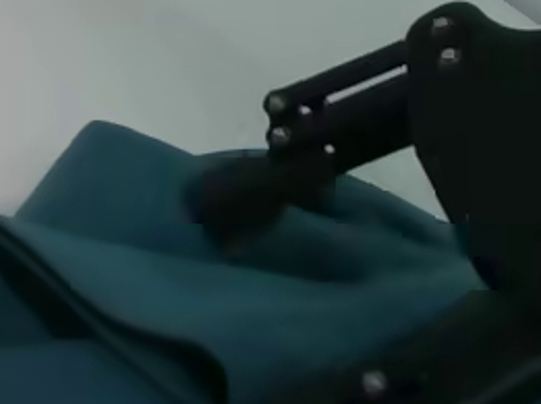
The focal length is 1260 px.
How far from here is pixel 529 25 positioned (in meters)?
0.760

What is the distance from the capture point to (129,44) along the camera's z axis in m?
0.514

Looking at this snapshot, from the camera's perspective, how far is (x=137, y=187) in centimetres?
40.1

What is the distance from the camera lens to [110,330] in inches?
12.99

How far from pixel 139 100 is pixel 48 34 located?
4.6 cm

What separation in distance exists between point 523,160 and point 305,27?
34.8 cm

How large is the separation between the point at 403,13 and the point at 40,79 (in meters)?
0.276

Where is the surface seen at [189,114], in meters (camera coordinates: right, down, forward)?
(-0.031, -0.034, 0.490)

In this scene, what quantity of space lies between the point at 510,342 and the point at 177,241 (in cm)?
14.9

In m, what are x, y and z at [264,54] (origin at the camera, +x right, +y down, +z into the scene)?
(-0.003, -0.066, 0.561)

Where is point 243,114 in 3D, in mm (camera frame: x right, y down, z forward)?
(-11, -35, 509)

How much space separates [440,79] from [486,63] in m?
0.011

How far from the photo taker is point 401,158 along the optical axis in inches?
21.34

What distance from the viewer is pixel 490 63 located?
11.27 inches

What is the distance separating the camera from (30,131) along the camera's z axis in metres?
0.433

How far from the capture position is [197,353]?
330 millimetres

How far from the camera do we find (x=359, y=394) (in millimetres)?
278
